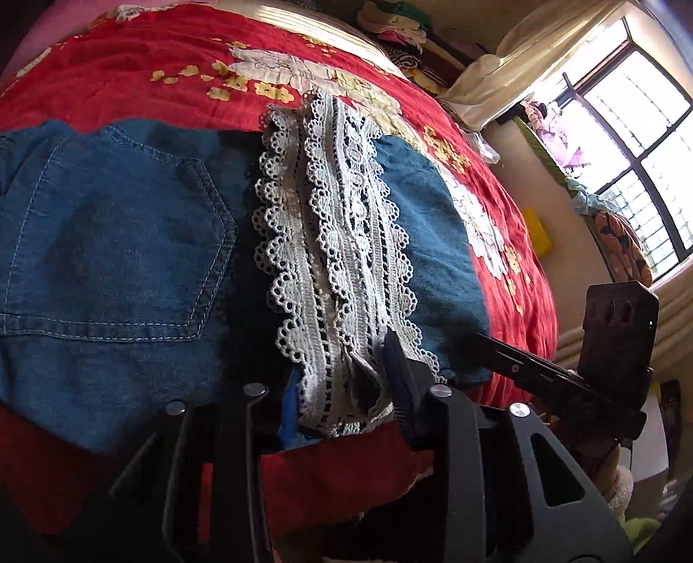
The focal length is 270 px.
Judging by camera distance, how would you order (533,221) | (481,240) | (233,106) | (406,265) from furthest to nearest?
(533,221) > (481,240) > (233,106) > (406,265)

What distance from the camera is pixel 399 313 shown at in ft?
0.46

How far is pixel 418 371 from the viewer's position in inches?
3.54

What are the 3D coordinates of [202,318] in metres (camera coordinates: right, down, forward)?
(-0.056, 0.016, 0.092)

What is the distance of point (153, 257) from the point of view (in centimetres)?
8.5

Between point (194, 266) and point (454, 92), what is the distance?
6.255 ft

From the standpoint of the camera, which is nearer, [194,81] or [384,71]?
[194,81]

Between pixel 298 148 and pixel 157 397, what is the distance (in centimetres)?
13.8

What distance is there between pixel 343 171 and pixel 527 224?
4.981 feet

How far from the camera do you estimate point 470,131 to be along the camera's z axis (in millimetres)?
1397

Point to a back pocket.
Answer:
(112, 234)

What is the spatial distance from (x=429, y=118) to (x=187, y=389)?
58.4cm

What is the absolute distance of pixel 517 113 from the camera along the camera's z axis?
136.5 centimetres

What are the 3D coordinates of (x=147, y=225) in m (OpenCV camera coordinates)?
(-0.082, -0.021, 0.087)

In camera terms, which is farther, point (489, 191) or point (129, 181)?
point (489, 191)

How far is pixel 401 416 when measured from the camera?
7.6 centimetres

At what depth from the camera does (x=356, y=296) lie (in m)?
0.12

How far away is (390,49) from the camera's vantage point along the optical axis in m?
1.14
